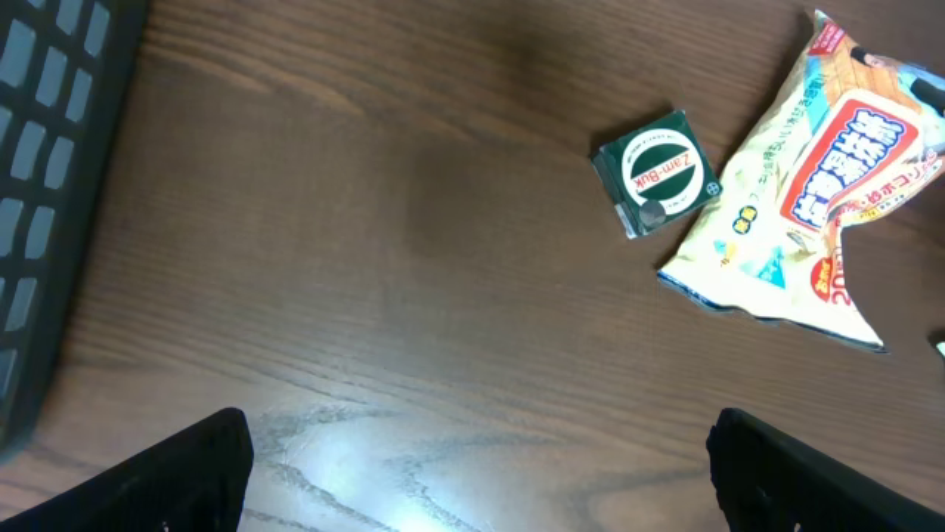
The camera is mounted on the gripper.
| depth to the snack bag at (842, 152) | 28.8 cm |
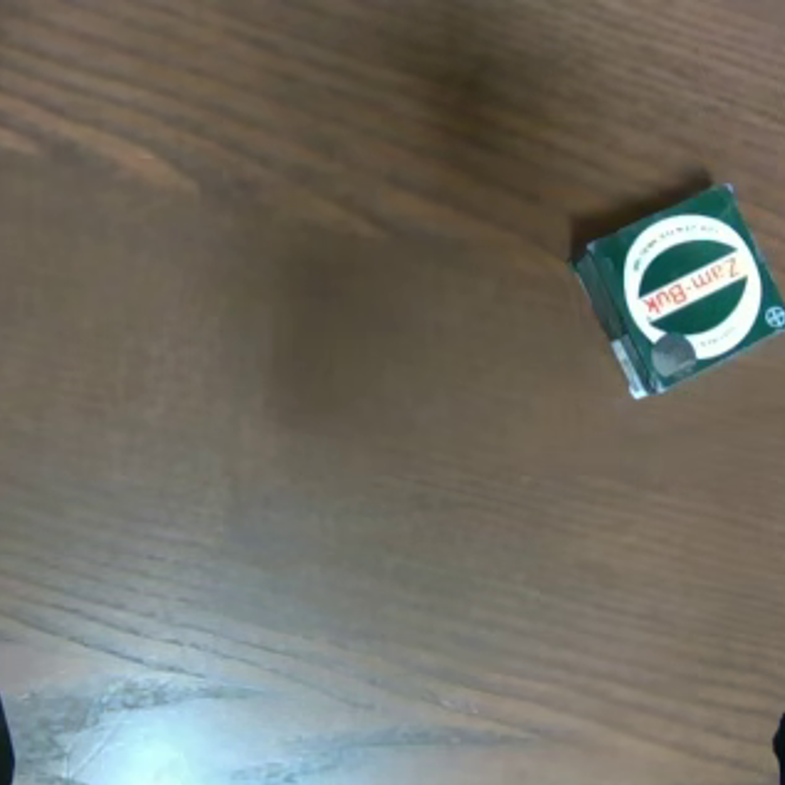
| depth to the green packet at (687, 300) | 30.5 cm |
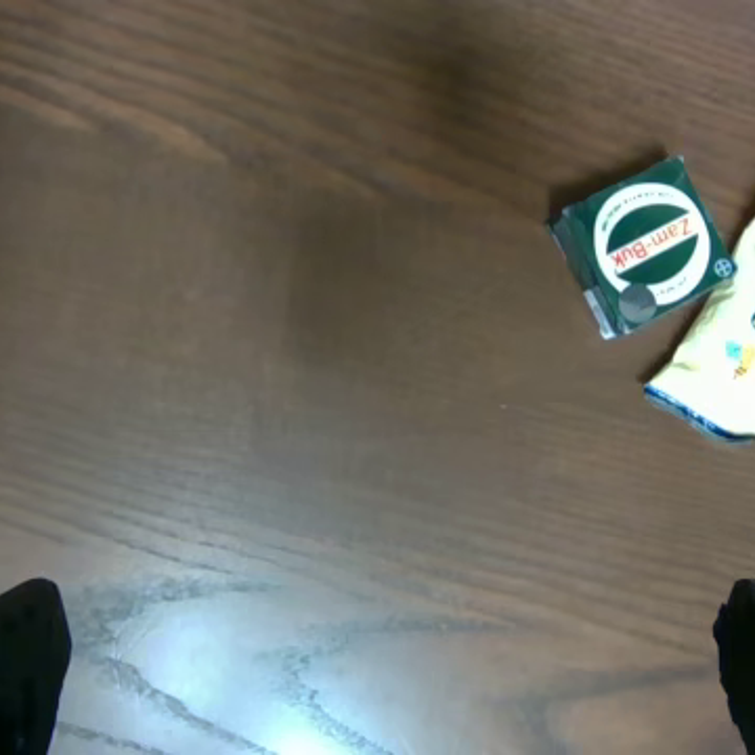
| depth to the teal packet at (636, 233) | 30.4 cm |
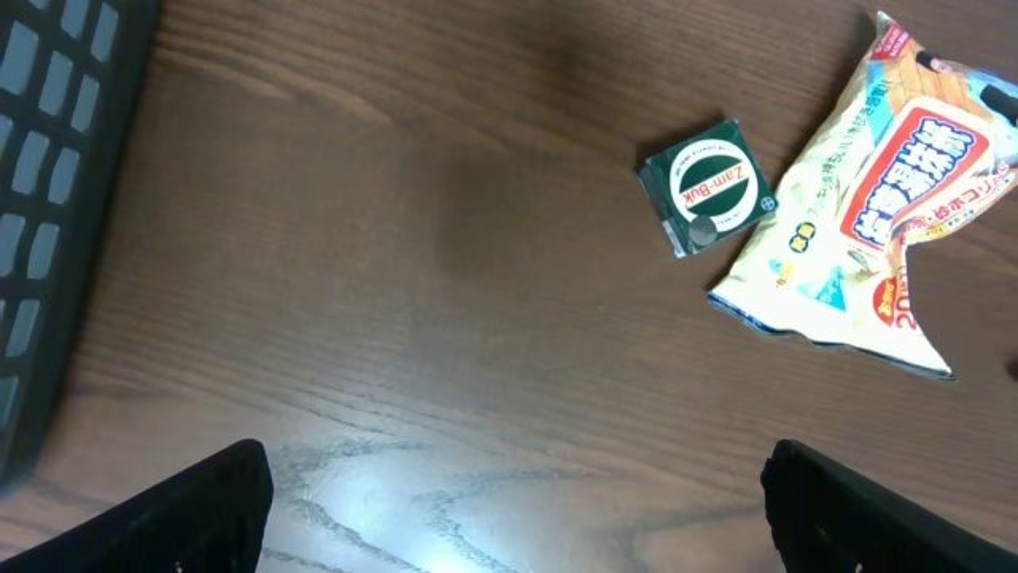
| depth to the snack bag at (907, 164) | 28.3 cm |
